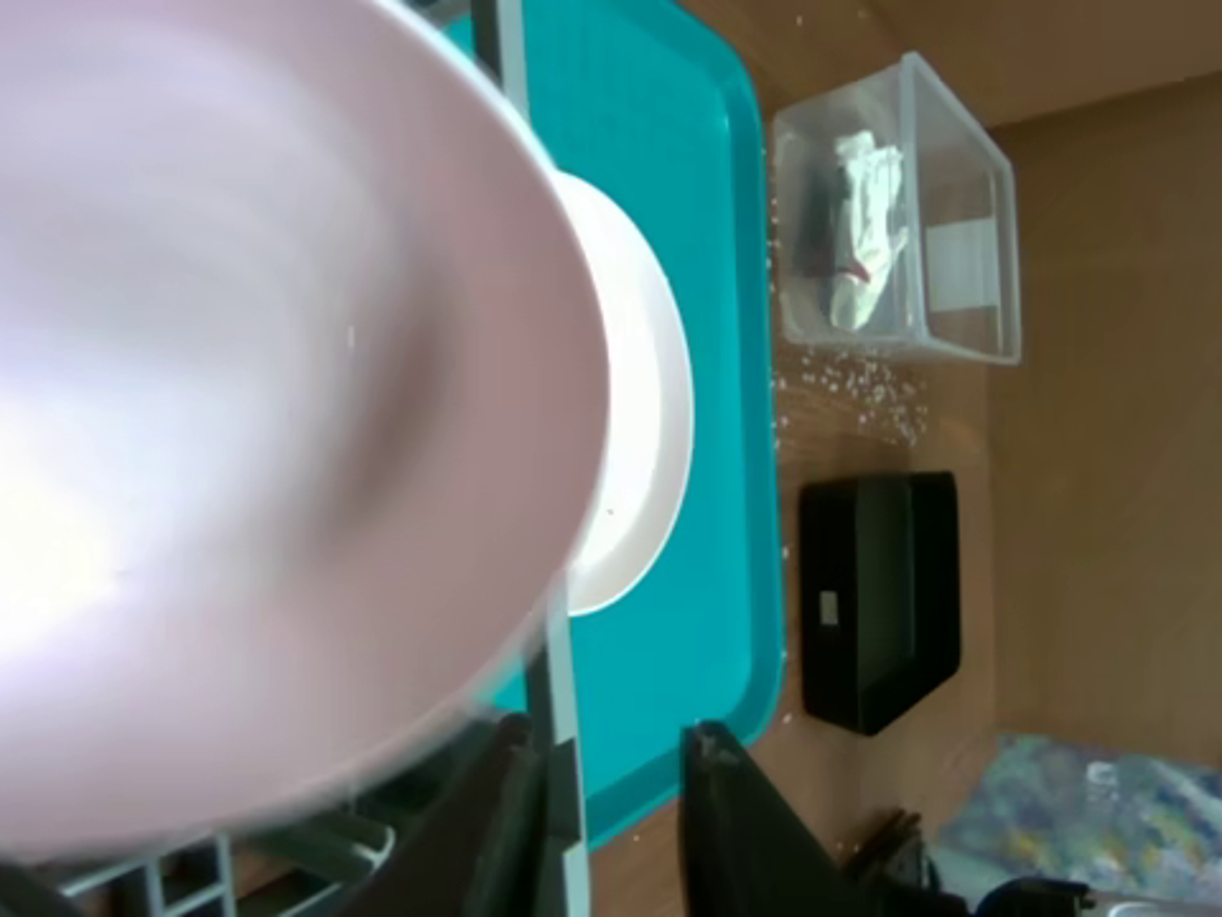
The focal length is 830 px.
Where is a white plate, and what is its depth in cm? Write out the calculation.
Location: (645, 454)
Edge pixels: (624, 216), (633, 588)
Apparent span = sqrt((633 - 624)**2 + (588 - 216)**2) = 372 px
Actual span ~ 17.2 cm
Depth = focal length * actual span / apparent span = 830 * 17.2 / 372 = 38.4 cm
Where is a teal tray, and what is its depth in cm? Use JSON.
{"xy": [645, 115], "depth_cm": 43.8}
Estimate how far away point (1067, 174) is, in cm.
103.8
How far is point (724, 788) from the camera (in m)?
0.08
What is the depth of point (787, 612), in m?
0.58
